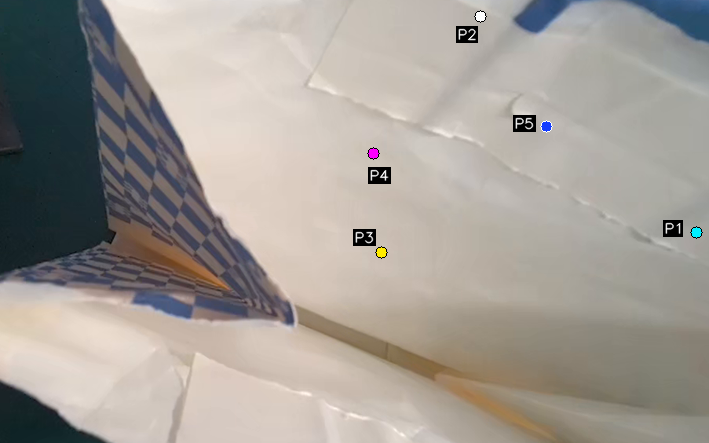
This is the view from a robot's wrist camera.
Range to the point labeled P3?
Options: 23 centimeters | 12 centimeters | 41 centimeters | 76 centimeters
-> 23 centimeters
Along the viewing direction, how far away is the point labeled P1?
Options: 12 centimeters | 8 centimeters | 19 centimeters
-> 19 centimeters
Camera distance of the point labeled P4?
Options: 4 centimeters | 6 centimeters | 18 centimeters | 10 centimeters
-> 18 centimeters
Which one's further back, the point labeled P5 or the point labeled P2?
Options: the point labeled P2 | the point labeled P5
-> the point labeled P5
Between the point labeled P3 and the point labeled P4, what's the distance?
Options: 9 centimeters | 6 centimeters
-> 6 centimeters
